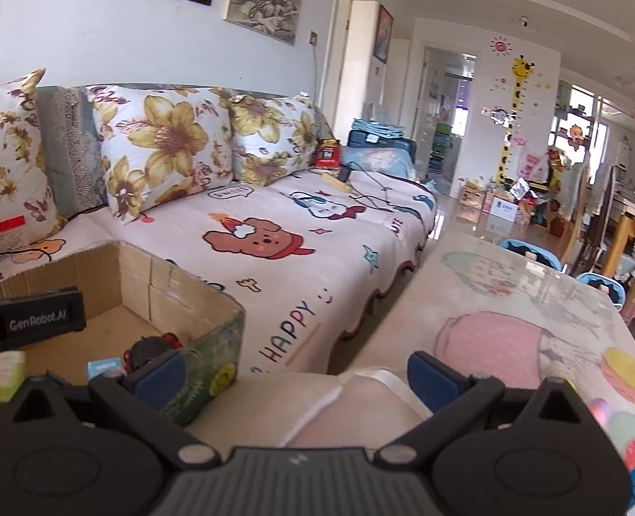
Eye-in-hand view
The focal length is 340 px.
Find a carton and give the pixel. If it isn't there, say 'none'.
<189, 291>
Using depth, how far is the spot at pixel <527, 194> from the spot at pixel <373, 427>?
Estimated: 145.6 inches.
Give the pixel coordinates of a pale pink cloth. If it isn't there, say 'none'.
<346, 410>
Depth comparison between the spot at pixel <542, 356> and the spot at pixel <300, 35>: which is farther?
The spot at pixel <300, 35>, I'd say.
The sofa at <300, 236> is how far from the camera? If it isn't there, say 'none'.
The camera is 35.2 inches from the sofa at <300, 236>.
